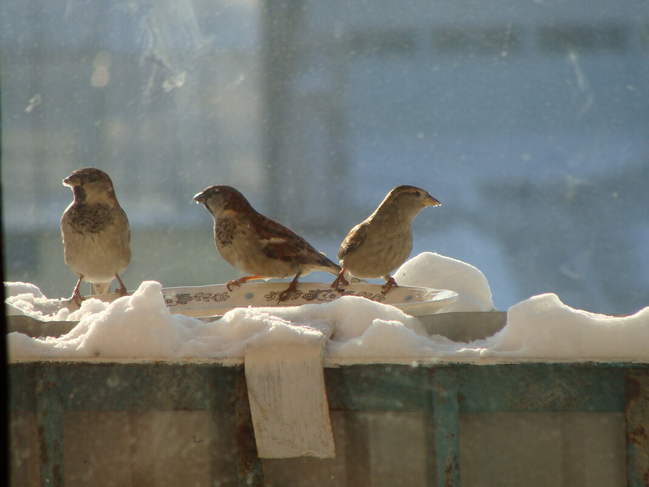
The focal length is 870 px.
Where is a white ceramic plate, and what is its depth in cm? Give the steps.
Pixel: (302, 295)
Opposite edges: (164, 297), (456, 297)
Span in pixels = 456 − 164 = 292 px
Real span ≈ 25.0 cm
Distance = focal length × real span ÷ span in pixels = 870 × 25.0 ÷ 292 = 74.5 cm
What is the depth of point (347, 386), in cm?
52.9
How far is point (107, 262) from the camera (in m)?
0.792
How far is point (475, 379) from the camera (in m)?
0.521
